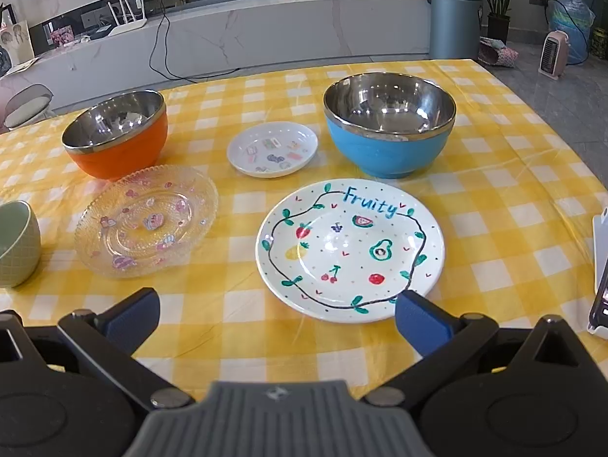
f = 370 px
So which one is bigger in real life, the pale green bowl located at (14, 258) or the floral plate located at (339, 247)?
The floral plate
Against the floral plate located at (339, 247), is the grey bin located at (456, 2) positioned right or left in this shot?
Right
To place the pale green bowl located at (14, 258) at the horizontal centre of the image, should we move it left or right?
Right
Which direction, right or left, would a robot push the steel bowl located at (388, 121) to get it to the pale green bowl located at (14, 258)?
Left
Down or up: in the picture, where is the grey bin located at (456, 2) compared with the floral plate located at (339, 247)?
Up
